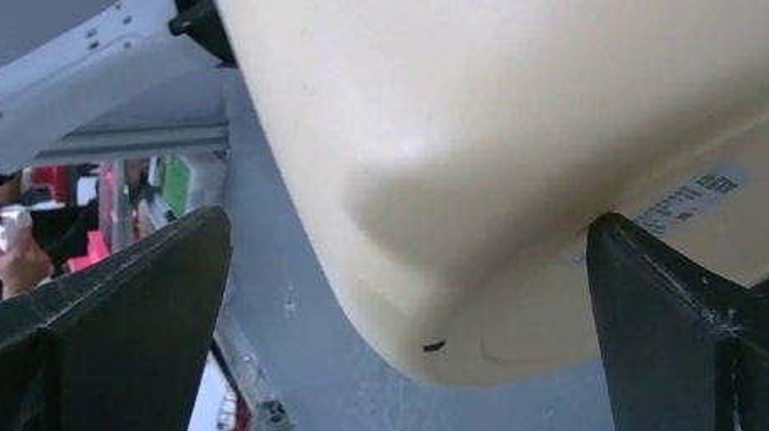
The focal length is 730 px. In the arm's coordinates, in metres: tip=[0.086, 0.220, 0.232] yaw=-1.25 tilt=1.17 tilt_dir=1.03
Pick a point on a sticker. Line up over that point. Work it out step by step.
Sticker: pixel (700, 193)
Where the gripper would land: (406, 222)
Error right in the picture ≈ 0.026 m
Error up in the picture ≈ 0.004 m
Picture right, in the arm's axes = (cos(yaw), sin(yaw)) = (cos(-1.25), sin(-1.25)) = (0.315, -0.949)
Picture up, in the arm's axes = (-sin(yaw), cos(yaw)) = (0.949, 0.315)
Move = error right · picture right + error up · picture up = 0.026 · (0.315, -0.949) + 0.004 · (0.949, 0.315) = (0.012, -0.023) m
Target = tip + move = (0.086, 0.220) + (0.012, -0.023) = (0.098, 0.197) m
Distance to move = √(0.012² + (-0.023)²) = 0.026 m
Already lined up (within 0.02 m)? 0.026 ≥ 0.02, so no
